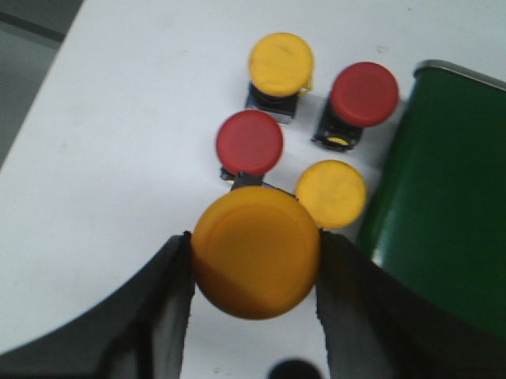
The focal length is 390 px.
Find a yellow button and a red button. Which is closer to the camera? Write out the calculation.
Yellow button: pixel (255, 240), depth ≈ 11.3 cm
Red button: pixel (250, 137), depth ≈ 21.4 cm
Comparison: 11.3 < 21.4
Closer: yellow button
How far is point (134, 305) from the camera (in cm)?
7.8
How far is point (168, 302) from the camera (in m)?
0.094
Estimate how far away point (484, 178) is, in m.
0.218
